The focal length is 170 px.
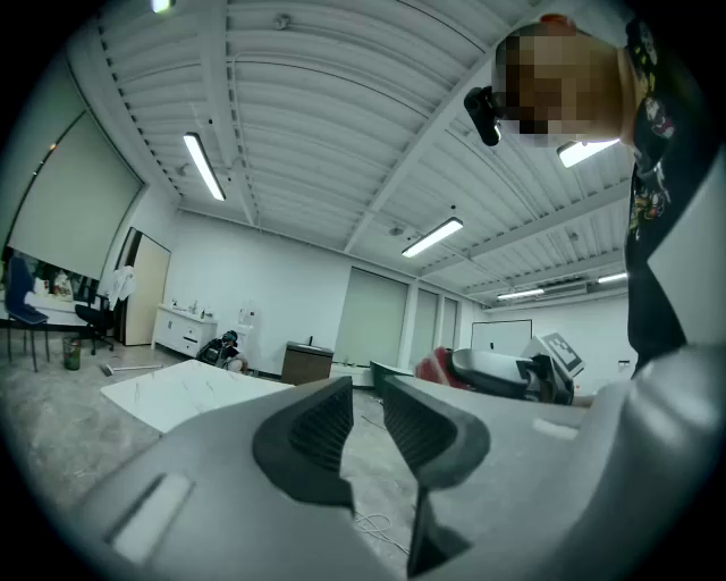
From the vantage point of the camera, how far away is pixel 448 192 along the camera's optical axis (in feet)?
6.035

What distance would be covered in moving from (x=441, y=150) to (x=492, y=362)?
79.18 inches

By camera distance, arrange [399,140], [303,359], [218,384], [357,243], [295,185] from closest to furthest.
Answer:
[218,384] < [399,140] < [295,185] < [303,359] < [357,243]

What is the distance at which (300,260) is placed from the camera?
338.4 centimetres

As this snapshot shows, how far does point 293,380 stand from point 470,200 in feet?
12.377

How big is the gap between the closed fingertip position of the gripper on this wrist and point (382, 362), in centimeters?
400.6

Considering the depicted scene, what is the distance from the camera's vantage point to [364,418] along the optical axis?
6.985 ft

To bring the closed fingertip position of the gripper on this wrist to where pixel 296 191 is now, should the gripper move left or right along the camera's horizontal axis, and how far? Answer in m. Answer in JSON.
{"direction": "left", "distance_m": 1.020}

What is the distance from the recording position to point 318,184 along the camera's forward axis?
2.118 meters

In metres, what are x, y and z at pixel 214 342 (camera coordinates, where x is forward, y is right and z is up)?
(1.718, -1.909, -0.663)

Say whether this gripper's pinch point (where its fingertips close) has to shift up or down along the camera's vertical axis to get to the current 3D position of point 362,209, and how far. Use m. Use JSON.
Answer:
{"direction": "up", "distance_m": 1.184}

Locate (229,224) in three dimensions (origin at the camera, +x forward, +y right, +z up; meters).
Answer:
(2.953, -2.877, 1.407)

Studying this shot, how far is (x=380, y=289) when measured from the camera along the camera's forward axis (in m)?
4.002

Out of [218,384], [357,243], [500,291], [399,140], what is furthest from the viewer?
[500,291]

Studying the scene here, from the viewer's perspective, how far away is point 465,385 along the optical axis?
141mm

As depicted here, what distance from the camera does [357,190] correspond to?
2.127 metres

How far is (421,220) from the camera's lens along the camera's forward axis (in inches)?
97.50

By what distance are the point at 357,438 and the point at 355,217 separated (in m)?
3.100

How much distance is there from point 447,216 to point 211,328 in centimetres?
433.9

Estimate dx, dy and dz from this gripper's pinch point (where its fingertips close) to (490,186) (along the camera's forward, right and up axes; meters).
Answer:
(1.447, 1.460, 1.267)

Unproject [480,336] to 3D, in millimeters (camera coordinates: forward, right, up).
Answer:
(2933, 2262, -911)

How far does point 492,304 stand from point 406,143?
5493 millimetres

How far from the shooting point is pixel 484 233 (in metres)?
2.351

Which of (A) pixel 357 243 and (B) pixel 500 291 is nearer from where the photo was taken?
(A) pixel 357 243

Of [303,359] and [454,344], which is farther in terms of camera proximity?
[454,344]

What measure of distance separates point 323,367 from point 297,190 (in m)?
2.850

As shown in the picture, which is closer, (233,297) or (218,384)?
(218,384)
